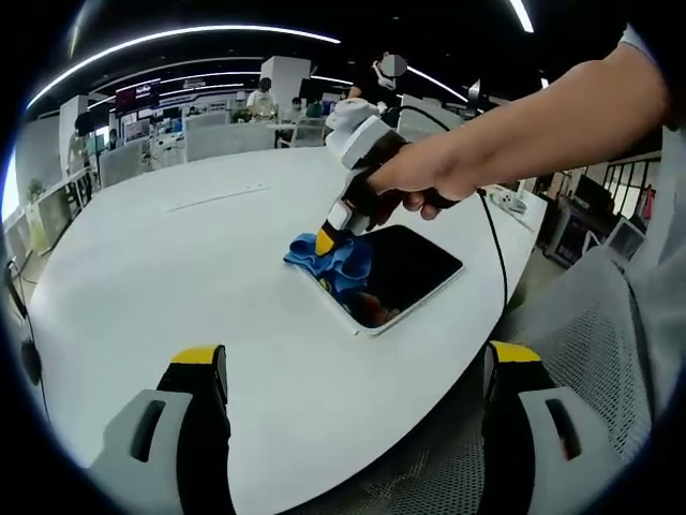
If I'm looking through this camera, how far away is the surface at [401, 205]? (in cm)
Estimated at 60.1 centimetres.
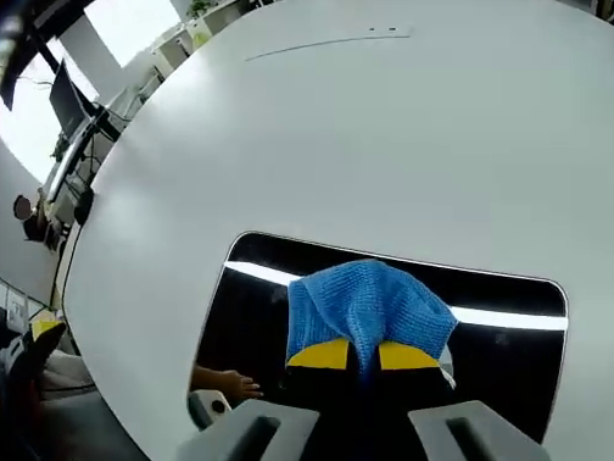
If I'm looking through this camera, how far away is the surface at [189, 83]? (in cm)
Estimated at 47.0 centimetres.
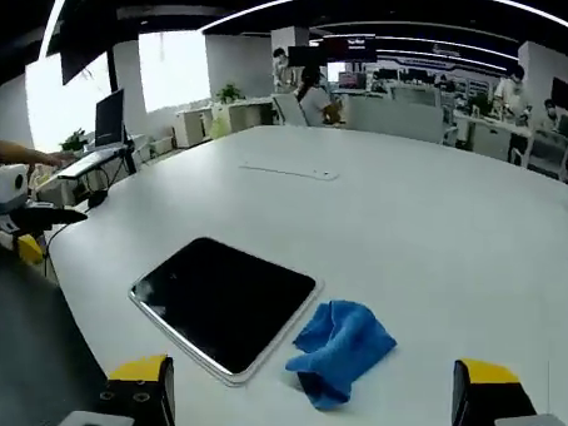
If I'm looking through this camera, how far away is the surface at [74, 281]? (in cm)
Estimated at 35.4 centimetres.
